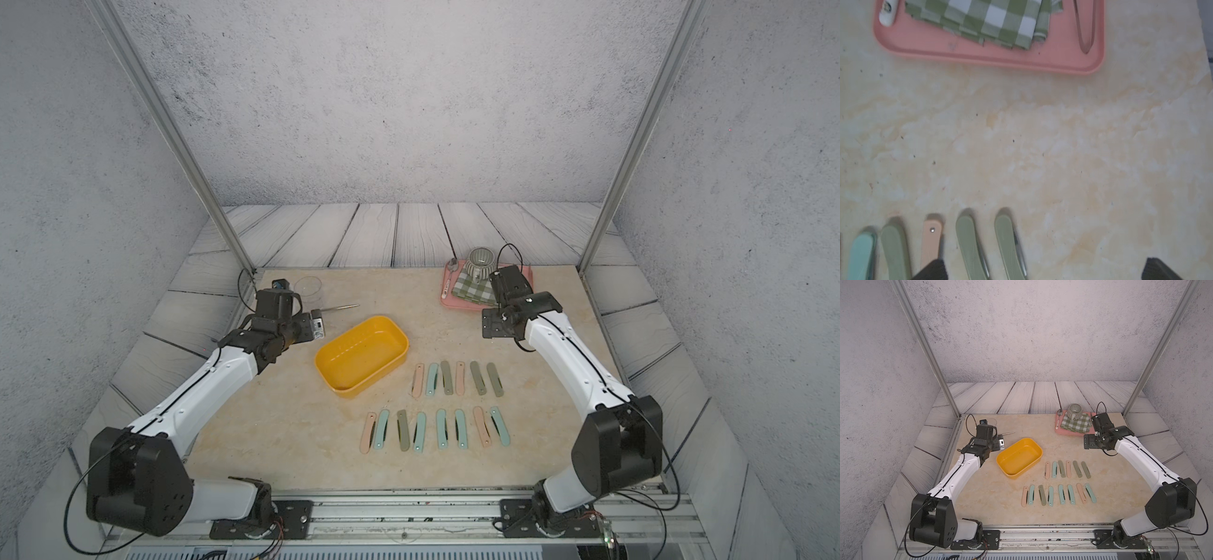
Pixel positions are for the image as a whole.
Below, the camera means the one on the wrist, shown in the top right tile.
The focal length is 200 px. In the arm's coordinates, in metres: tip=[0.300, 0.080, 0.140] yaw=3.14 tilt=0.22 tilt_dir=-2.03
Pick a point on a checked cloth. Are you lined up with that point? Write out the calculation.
Checked cloth: at (987, 1)
Where the gripper would land: (1036, 157)
Error right in the picture ≈ -0.046 m
Error up in the picture ≈ 0.149 m
Picture right, in the arm's axes = (cos(yaw), sin(yaw)) = (cos(3.14), sin(3.14)) = (-1.000, 0.002)
Picture up, in the arm's axes = (-sin(yaw), cos(yaw)) = (-0.002, -1.000)
Move = error right × picture right + error up × picture up = -0.046 × (-1.000, 0.002) + 0.149 × (-0.002, -1.000) = (0.046, -0.149) m
Target = tip + move = (0.300, 0.080) + (0.046, -0.149) = (0.346, -0.069) m
Distance to move = √(0.046² + (-0.149)²) = 0.156 m
Lined up (within 0.02 m)? 0.156 ≥ 0.02, so no
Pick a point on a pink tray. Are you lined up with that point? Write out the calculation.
Pink tray: at (987, 55)
Where the gripper would land: (1036, 157)
Error right in the picture ≈ -0.049 m
Error up in the picture ≈ 0.103 m
Picture right, in the arm's axes = (cos(yaw), sin(yaw)) = (cos(3.14), sin(3.14)) = (-1.000, 0.002)
Picture up, in the arm's axes = (-sin(yaw), cos(yaw)) = (-0.002, -1.000)
Move = error right × picture right + error up × picture up = -0.049 × (-1.000, 0.002) + 0.103 × (-0.002, -1.000) = (0.049, -0.103) m
Target = tip + move = (0.300, 0.080) + (0.049, -0.103) = (0.349, -0.023) m
Distance to move = √(0.049² + (-0.103)²) = 0.114 m
Lined up (within 0.02 m)? 0.114 ≥ 0.02, so no
